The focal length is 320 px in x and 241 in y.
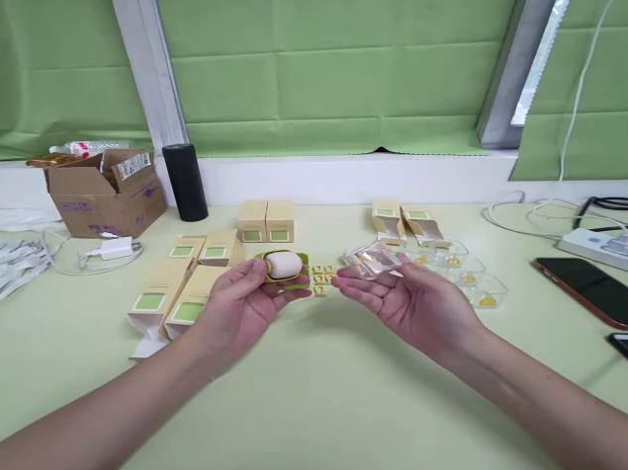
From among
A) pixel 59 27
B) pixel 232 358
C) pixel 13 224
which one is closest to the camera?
pixel 232 358

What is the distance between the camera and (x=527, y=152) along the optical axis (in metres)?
0.710

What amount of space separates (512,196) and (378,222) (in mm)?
366

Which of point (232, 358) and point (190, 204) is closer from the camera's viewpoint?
point (232, 358)

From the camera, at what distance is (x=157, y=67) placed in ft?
1.843

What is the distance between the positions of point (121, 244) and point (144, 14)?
0.596m

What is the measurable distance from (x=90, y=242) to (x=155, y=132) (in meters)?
0.359

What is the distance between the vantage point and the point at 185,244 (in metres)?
0.519

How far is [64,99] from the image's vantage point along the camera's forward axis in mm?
604

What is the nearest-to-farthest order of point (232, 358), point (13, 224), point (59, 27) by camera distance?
1. point (232, 358)
2. point (59, 27)
3. point (13, 224)

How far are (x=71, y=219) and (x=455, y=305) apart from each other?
2.203ft

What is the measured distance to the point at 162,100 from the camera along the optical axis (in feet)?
2.006

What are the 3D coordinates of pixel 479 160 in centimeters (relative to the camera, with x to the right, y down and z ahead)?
(36.8, -22.8, 75.3)

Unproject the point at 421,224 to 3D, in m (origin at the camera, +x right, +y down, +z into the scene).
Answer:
(0.197, -0.031, 0.644)

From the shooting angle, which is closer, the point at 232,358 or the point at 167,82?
the point at 232,358

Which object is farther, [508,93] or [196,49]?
[508,93]

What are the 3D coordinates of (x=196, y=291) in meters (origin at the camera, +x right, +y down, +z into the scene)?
(-0.155, 0.096, 0.418)

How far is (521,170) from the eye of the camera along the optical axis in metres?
0.740

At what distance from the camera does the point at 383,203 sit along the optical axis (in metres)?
0.680

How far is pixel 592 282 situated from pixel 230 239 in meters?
1.028

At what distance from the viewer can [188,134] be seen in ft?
2.309

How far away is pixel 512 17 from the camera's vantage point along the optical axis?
57.4cm

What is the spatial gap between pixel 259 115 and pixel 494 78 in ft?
1.673
